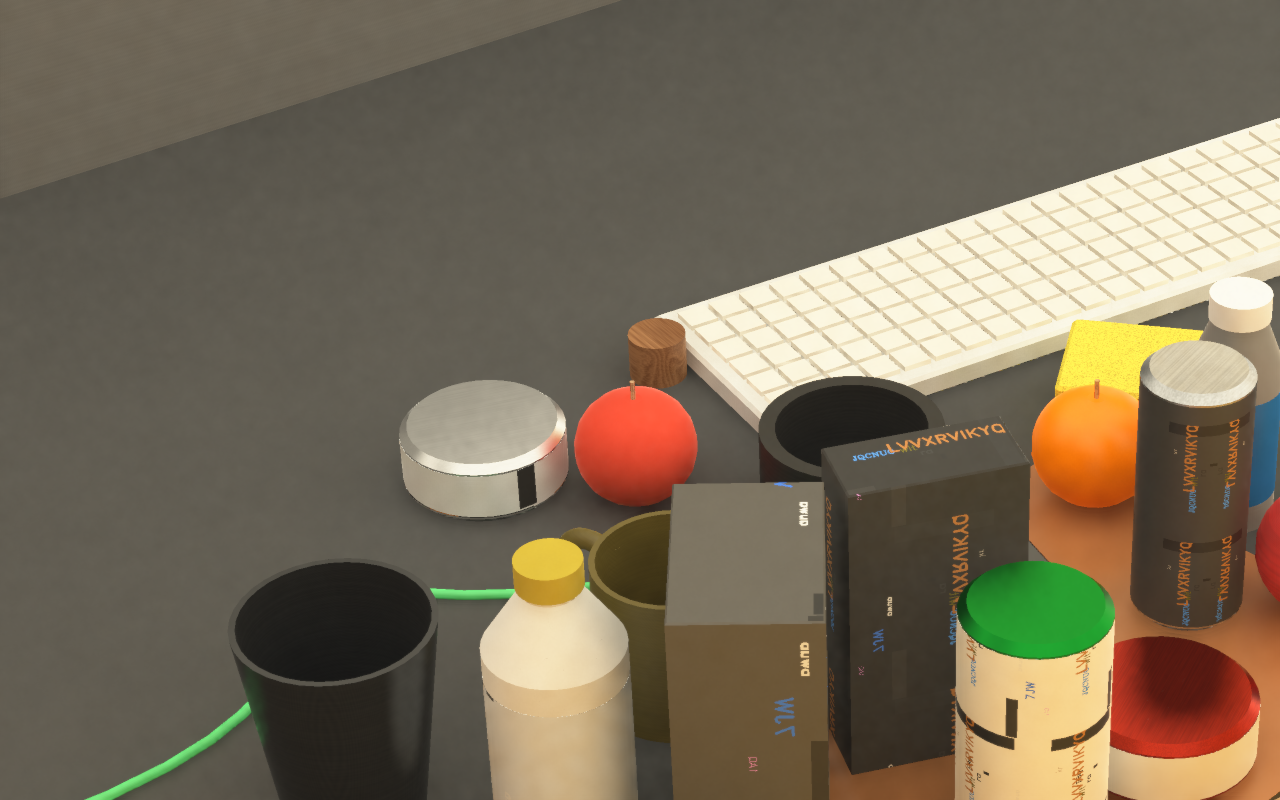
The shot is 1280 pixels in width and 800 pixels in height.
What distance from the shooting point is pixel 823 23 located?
2.089 m

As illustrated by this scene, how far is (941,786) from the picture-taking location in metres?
1.459

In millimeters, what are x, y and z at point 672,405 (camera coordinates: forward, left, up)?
(1632, -16, -3)

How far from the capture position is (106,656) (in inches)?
61.70

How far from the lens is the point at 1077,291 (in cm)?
177.1

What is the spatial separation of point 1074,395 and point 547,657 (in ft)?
1.220

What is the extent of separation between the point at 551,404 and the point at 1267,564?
0.374 meters

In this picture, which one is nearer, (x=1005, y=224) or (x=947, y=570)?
(x=947, y=570)

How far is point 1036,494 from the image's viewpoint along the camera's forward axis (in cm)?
164.3

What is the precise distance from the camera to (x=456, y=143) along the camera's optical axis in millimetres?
1978

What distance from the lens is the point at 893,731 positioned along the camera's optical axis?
1459 mm

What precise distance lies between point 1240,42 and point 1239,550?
1.969ft

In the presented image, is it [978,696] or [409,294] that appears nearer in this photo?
[978,696]

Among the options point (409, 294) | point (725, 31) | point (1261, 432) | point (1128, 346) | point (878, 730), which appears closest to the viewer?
point (878, 730)

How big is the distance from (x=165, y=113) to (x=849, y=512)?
0.738 m

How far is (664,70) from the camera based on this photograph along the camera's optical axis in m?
2.045

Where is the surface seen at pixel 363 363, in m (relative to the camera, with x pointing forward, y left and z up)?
(1.775, 0.150, 0.020)

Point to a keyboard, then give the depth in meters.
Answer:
(1002, 279), 1.785 meters
